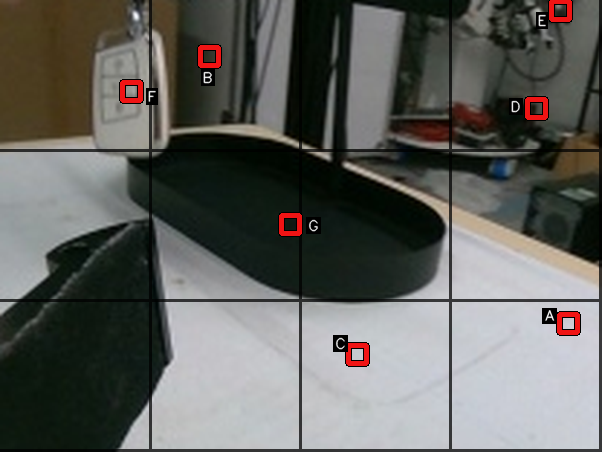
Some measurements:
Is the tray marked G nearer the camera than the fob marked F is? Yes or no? No.
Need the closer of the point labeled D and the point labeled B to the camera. point labeled B
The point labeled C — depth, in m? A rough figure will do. 0.3
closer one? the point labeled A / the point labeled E point labeled A
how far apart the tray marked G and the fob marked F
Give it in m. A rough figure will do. 0.2
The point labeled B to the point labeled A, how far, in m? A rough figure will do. 2.3
